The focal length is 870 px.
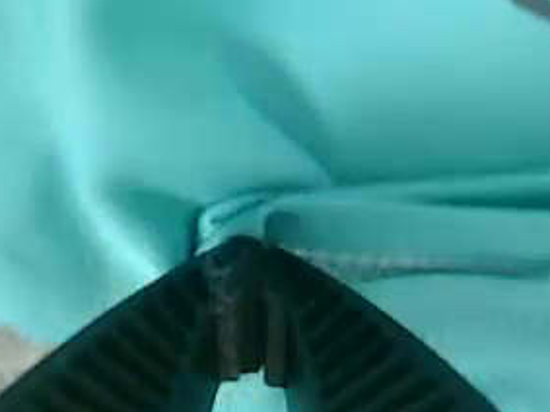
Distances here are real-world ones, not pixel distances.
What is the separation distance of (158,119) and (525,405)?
0.069 m

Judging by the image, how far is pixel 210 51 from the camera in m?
0.109

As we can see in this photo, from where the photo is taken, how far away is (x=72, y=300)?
5.14 inches

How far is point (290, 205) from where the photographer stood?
119mm

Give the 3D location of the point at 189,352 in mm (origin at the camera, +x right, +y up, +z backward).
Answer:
(-10, -18, -109)

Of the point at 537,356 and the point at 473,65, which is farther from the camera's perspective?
the point at 537,356

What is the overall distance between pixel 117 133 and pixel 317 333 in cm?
3.6

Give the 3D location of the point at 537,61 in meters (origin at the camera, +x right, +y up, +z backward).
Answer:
(0.032, 0.018, -0.106)

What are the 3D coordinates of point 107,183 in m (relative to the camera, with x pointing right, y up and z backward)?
(-0.022, 0.003, -0.118)

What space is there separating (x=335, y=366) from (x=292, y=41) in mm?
40

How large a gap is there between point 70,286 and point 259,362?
29 mm

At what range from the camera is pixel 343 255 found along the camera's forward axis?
0.123m

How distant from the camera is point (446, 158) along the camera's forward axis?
11.5cm

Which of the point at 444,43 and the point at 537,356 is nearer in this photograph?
the point at 444,43

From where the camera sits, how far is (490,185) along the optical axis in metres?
0.116

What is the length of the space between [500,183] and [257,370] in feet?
0.140

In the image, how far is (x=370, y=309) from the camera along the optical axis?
0.370 feet

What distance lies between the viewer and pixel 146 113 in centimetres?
11.2

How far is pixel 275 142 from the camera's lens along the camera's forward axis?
116mm

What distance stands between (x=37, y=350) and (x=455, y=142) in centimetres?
7.5
